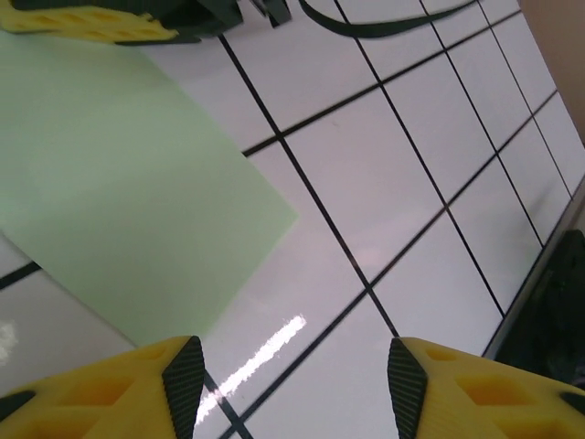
The TCP must translate sideways to align with the green paper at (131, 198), by 6.9 centimetres to the left.
Counting only the direction the gripper points, the green paper is ahead of the jaw tips by 7.0 centimetres.
The up/down move of the end effector in its own frame that lines it up with the green paper is 1.4 centimetres up.
